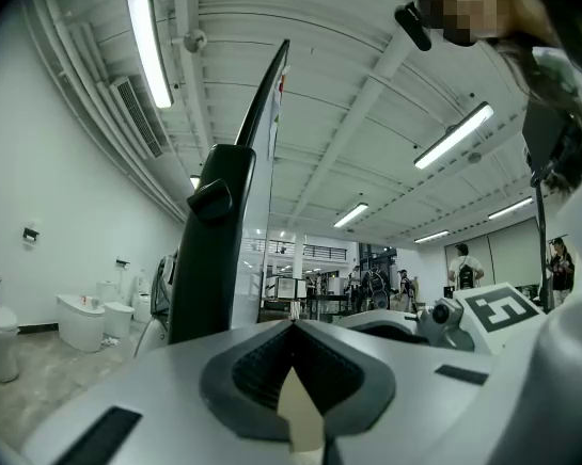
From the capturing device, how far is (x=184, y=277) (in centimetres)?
9.9

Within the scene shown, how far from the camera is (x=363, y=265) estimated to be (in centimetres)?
486.1

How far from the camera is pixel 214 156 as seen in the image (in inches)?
4.97

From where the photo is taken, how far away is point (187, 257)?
102 mm

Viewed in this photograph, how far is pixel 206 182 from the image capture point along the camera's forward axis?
0.12m

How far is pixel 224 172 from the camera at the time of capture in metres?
0.12

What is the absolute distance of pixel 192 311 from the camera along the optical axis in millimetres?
95
